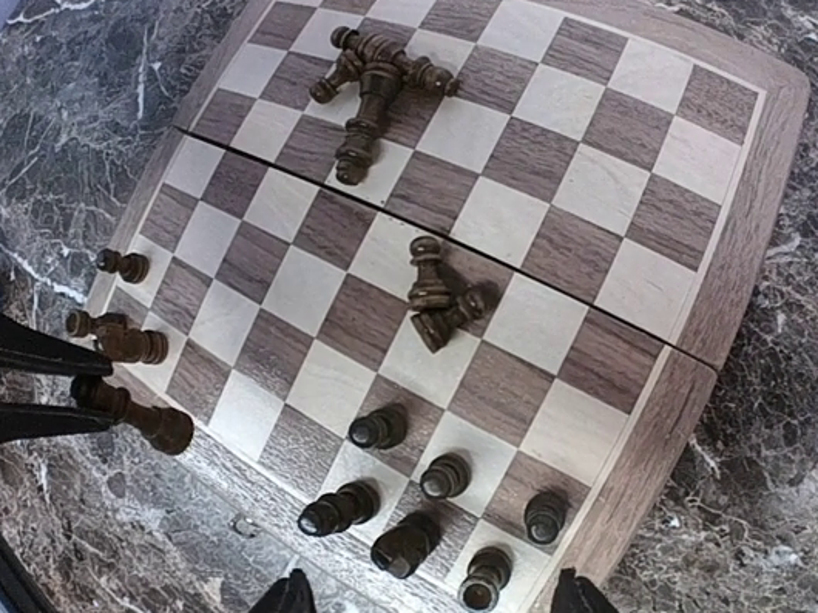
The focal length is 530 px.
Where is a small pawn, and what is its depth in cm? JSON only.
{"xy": [337, 511], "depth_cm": 16.9}
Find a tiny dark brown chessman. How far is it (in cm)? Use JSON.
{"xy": [164, 426], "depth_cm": 16.2}
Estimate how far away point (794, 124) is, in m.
0.174
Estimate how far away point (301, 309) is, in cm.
21.5
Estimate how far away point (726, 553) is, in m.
0.186
